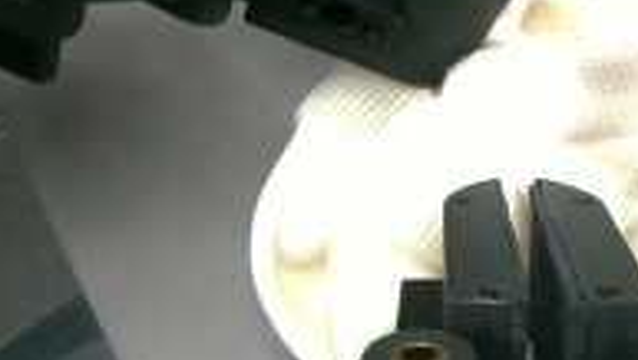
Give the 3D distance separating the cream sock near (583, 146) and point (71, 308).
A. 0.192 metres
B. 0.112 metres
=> B. 0.112 metres
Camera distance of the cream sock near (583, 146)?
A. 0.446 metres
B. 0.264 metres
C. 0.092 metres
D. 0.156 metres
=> C. 0.092 metres
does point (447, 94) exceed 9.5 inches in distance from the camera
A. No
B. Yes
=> A. No
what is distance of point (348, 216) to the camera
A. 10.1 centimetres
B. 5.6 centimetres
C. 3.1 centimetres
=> A. 10.1 centimetres
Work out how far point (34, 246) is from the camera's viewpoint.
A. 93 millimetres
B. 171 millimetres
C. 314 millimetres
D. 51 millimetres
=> B. 171 millimetres
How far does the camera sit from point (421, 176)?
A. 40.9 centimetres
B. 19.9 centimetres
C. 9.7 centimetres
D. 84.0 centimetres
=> C. 9.7 centimetres
